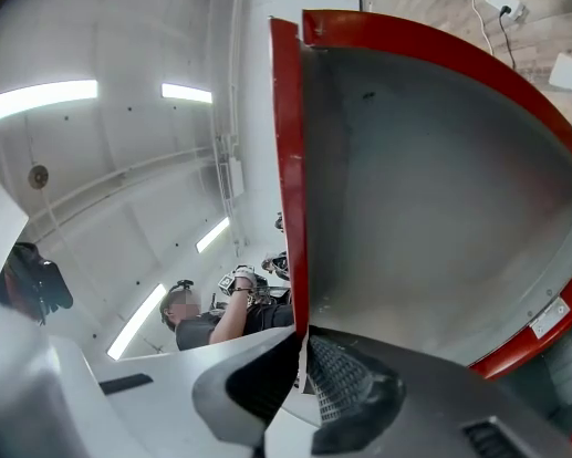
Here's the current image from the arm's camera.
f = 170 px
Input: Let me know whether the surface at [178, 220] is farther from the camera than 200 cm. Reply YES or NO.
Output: YES
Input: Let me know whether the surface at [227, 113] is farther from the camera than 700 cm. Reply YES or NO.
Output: NO
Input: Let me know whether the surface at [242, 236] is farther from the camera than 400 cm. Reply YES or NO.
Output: YES
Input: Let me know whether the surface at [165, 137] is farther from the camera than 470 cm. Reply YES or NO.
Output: NO
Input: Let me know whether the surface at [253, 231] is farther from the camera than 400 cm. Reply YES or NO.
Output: YES
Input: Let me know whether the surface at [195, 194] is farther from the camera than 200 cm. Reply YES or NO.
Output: YES
